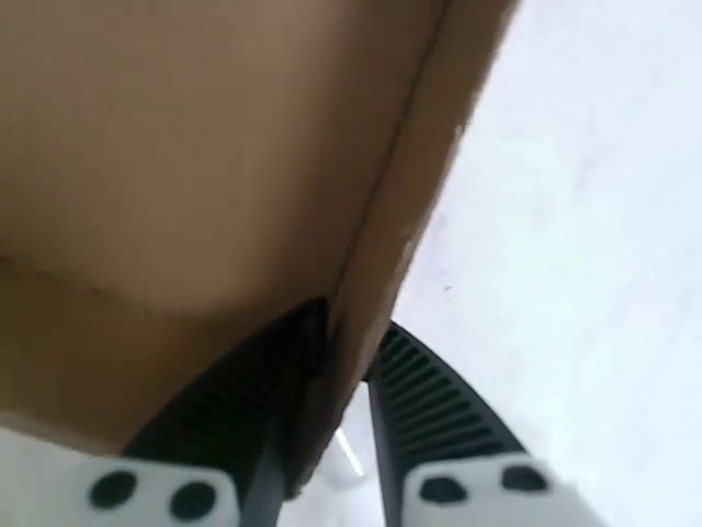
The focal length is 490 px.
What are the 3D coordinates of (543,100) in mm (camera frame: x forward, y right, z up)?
(129, 47, 42)

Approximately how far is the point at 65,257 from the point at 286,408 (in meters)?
0.083

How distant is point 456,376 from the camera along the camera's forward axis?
4.17 inches

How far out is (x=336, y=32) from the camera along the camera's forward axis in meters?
0.122

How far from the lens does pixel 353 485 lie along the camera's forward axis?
0.511 feet

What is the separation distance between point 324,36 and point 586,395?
0.411 ft

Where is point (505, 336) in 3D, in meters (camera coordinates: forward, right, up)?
(0.145, 0.042, -0.021)

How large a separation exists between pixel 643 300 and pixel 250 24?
129mm

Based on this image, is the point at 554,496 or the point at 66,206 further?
the point at 66,206

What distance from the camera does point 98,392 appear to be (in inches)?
4.69

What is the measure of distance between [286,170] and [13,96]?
72 millimetres

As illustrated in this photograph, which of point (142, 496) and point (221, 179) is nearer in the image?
point (142, 496)

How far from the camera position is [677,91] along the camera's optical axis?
128 millimetres

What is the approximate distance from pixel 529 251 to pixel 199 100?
9.8 centimetres

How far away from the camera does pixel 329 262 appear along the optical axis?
139 mm

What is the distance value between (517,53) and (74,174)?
0.120 m

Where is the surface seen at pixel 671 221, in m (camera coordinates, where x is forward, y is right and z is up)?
(0.136, 0.085, 0.012)

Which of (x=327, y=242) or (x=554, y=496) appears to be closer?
(x=554, y=496)

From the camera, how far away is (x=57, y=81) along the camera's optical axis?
126 mm

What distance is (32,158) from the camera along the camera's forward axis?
131 mm

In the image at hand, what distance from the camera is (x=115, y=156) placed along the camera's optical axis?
0.131 meters
